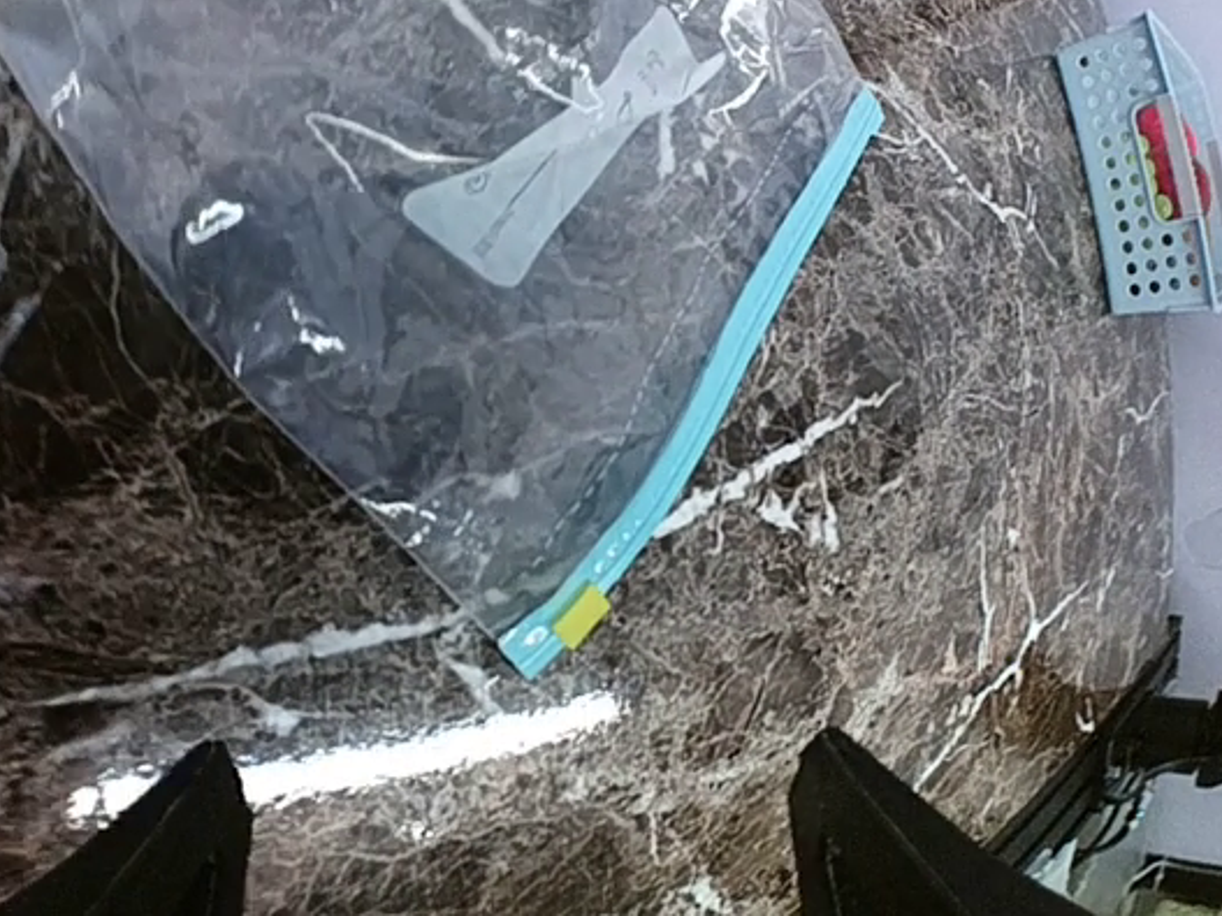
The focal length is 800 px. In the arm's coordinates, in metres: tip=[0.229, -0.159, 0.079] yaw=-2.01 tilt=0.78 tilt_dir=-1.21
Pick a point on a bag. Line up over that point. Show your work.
Bag: pixel (464, 105)
Where the gripper would land: (323, 664)
Gap right in the picture ≈ 0.033 m
Gap up in the picture ≈ 0.124 m
Picture right, in the arm's axes = (cos(yaw), sin(yaw)) = (cos(-2.01), sin(-2.01)) = (-0.425, -0.905)
Picture up, in the arm's axes = (-sin(yaw), cos(yaw)) = (0.905, -0.425)
Move = gap right · picture right + gap up · picture up = 0.033 · (-0.425, -0.905) + 0.124 · (0.905, -0.425) = (0.098, -0.083) m
Target = tip + move = (0.229, -0.159) + (0.098, -0.083) = (0.327, -0.242) m
Length of the move = √(0.098² + (-0.083)²) = 0.128 m
Lined up before moving (within 0.02 m)? 0.128 ≥ 0.02, so no
